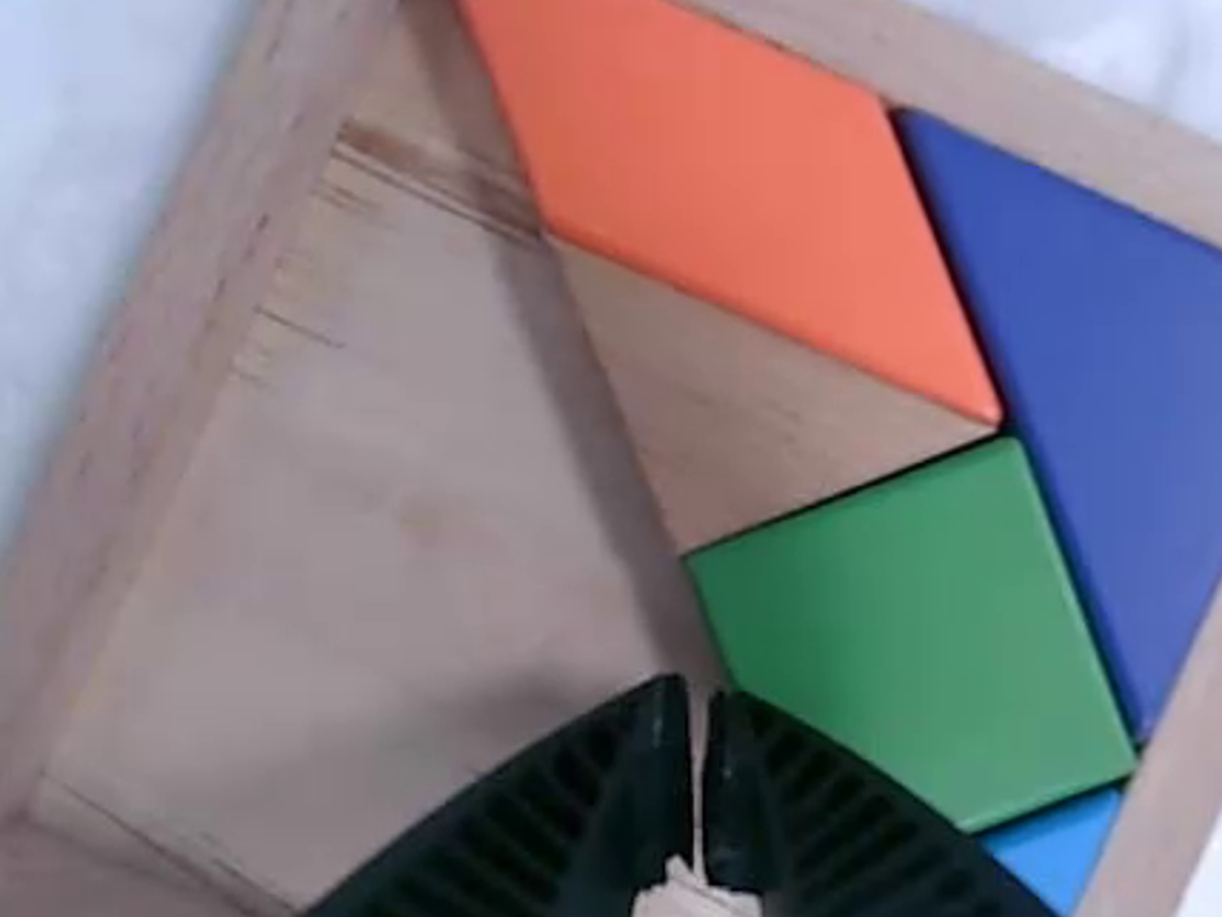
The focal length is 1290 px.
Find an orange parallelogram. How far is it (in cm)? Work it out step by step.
Location: (703, 147)
Edges: (665, 283), (769, 45)
Size in pixels = √((769 - 665)² + (283 - 45)²) = 260 px
True size ≈ 2.5 cm
Depth = focal length × true size / size in pixels = 1290 × 2.5 / 260 = 12.4 cm
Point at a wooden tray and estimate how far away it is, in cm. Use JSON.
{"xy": [149, 392], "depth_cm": 13.0}
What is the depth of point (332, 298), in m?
0.13
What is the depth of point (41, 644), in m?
0.13
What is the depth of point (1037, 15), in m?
0.14
